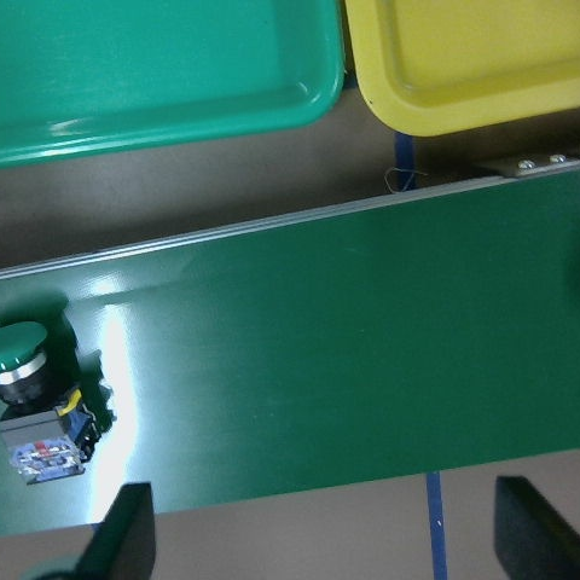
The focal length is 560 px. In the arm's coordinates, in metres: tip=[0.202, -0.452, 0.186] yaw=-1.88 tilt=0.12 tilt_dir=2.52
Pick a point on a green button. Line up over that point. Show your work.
Green button: pixel (12, 344)
Spot straight below the gripper: (312, 344)
Error right in the image ~ -0.143 m
Error up in the image ~ 0.009 m
Image right, in the arm's axes = (cos(yaw), sin(yaw)) = (cos(-1.88), sin(-1.88)) = (-0.304, -0.953)
Image up, in the arm's axes = (-sin(yaw), cos(yaw)) = (0.953, -0.304)
Move = error right * image right + error up * image up = -0.143 * (-0.304, -0.953) + 0.009 * (0.953, -0.304) = (0.052, 0.134) m
New position = tip + move = (0.202, -0.452) + (0.052, 0.134) = (0.254, -0.318) m
Distance to move = sqrt(0.052**2 + 0.134**2) = 0.144 m
Lined up before moving (within 0.02 m)? 0.144 >= 0.02, so no
